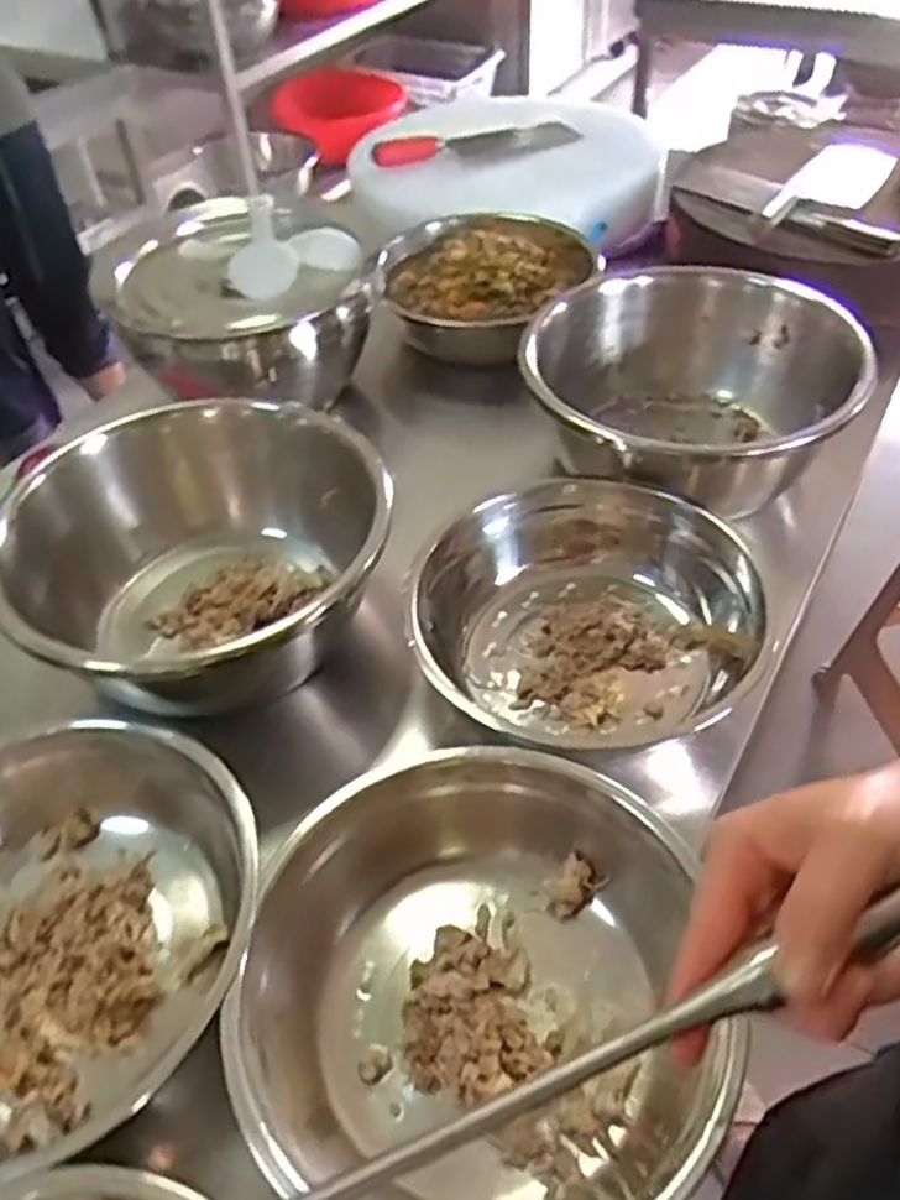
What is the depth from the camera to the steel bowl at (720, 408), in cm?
81.9
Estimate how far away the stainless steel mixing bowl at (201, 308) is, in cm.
90.7
